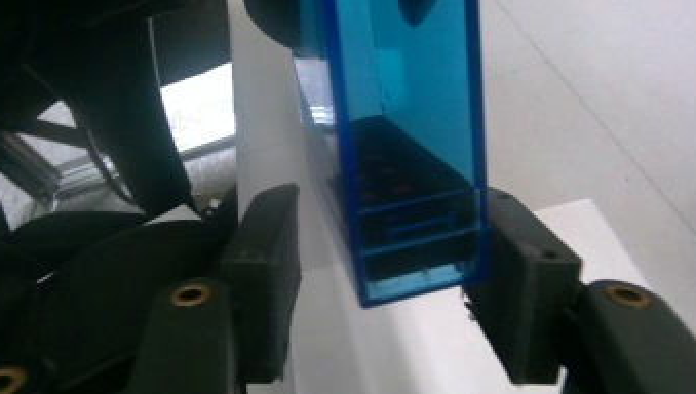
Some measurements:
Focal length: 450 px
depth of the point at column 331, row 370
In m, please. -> 0.186 m
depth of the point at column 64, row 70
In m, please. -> 0.328 m
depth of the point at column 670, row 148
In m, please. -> 0.214 m
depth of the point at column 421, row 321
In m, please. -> 0.190 m
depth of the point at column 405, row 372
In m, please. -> 0.179 m
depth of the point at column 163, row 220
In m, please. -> 0.299 m
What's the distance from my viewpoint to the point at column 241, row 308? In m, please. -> 0.074 m
